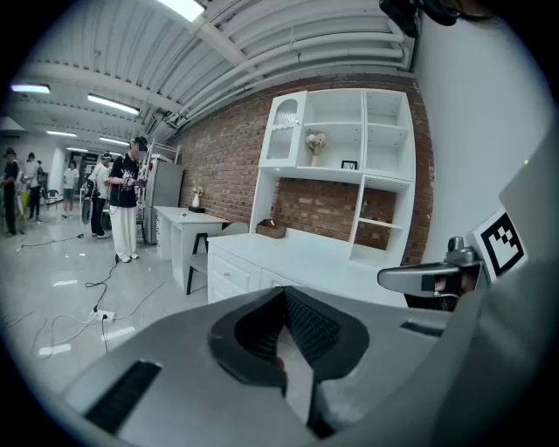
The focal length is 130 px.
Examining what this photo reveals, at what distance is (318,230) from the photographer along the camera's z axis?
1.061 metres

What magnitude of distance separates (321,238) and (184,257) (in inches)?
48.64

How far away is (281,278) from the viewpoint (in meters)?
0.469

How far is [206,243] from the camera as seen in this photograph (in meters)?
1.209

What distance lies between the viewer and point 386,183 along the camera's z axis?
25.04 inches

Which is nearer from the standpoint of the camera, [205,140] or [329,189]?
[329,189]

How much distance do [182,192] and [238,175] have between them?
5.144 feet

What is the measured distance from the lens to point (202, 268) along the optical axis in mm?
895

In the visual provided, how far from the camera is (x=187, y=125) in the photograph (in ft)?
7.393

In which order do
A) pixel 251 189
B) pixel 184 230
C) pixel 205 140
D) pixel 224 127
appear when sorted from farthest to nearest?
pixel 205 140 → pixel 224 127 → pixel 251 189 → pixel 184 230

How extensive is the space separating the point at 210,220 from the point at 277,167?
936 millimetres

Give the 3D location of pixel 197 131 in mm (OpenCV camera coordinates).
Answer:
(-1588, -1767, 1992)

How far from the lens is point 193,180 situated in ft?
6.414

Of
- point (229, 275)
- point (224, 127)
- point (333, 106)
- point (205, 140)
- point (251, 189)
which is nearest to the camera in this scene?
point (229, 275)

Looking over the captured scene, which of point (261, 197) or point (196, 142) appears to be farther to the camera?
point (196, 142)

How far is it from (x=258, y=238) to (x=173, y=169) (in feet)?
7.487

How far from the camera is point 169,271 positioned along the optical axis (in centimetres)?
129.6

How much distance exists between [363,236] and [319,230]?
0.352 meters

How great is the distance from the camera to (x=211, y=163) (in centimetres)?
171.4

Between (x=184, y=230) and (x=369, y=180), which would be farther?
(x=184, y=230)

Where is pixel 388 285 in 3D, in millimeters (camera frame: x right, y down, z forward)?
(147, 86, 141)

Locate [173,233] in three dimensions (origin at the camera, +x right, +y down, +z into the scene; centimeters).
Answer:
(-115.4, 11.4, 119.4)

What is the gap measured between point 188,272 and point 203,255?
0.852 feet
